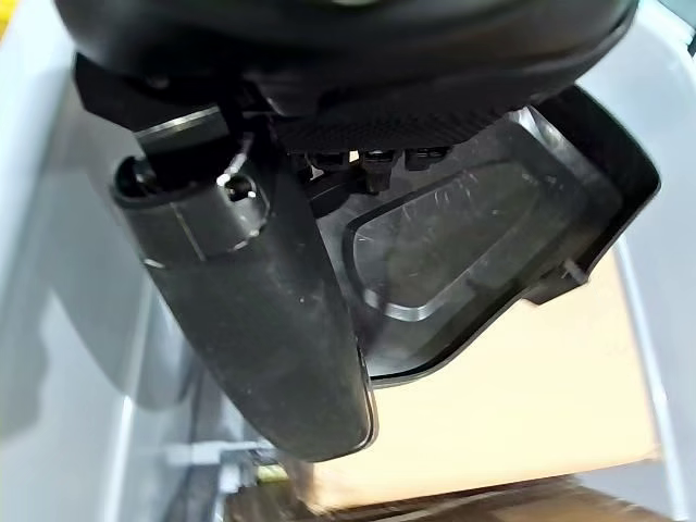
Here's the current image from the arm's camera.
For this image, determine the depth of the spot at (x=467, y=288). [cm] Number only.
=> 16.3
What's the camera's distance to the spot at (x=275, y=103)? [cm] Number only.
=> 5.5
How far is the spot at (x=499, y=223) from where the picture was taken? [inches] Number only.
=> 6.7
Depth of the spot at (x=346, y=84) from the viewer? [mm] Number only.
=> 53
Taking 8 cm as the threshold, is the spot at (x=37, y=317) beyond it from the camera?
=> Yes.
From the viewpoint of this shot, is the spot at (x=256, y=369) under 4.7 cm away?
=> No.
